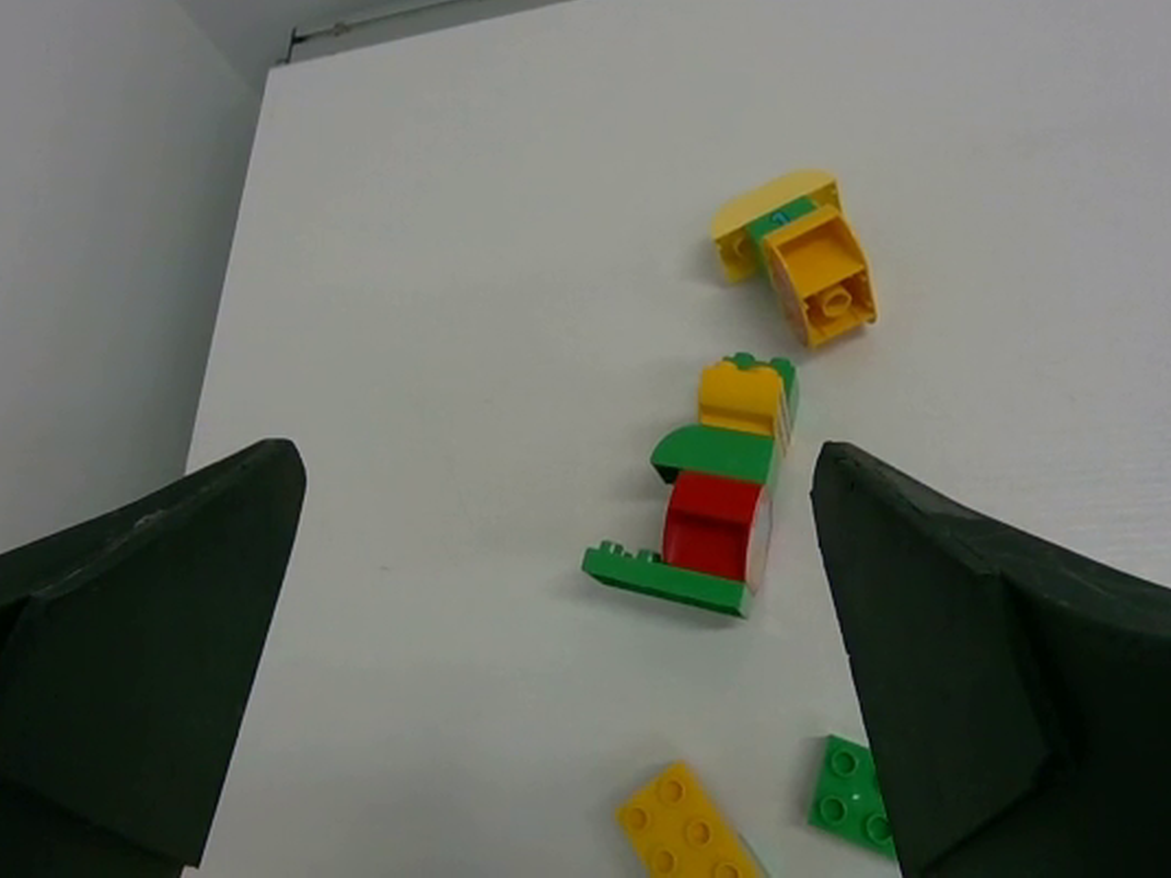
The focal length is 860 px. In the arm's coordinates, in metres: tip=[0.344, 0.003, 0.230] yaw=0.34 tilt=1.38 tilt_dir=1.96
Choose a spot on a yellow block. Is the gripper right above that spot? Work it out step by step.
Yellow block: pixel (679, 833)
Spot straight below the gripper: (727, 664)
Offset right in the image ≈ -0.018 m
Offset up in the image ≈ -0.060 m
Image right, in the arm's axes = (cos(yaw), sin(yaw)) = (cos(0.34), sin(0.34)) = (0.943, 0.333)
Image up, in the arm's axes = (-sin(yaw), cos(yaw)) = (-0.333, 0.943)
Move = offset right × image right + offset up × image up = -0.018 × (0.943, 0.333) + (-0.060) × (-0.333, 0.943) = (0.003, -0.063) m
New position = tip + move = (0.344, 0.003) + (0.003, -0.063) = (0.347, -0.060) m
Length of the move = √(0.003² + (-0.063)²) = 0.063 m
Lined up (within 0.02 m)? 0.063 ≥ 0.02, so no
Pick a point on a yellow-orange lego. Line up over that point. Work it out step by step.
Yellow-orange lego: pixel (738, 397)
Spot straight below the gripper: (727, 664)
Offset right in the image ≈ 0.020 m
Offset up in the image ≈ 0.089 m
Image right, in the arm's axes = (cos(yaw), sin(yaw)) = (cos(0.34), sin(0.34)) = (0.943, 0.333)
Image up, in the arm's axes = (-sin(yaw), cos(yaw)) = (-0.333, 0.943)
Move = offset right × image right + offset up × image up = 0.020 × (0.943, 0.333) + 0.089 × (-0.333, 0.943) = (-0.011, 0.091) m
New position = tip + move = (0.344, 0.003) + (-0.011, 0.091) = (0.333, 0.094) m
Length of the move = √((-0.011)² + 0.091²) = 0.092 m
Lined up already (within 0.02 m)? 0.092 ≥ 0.02, so no
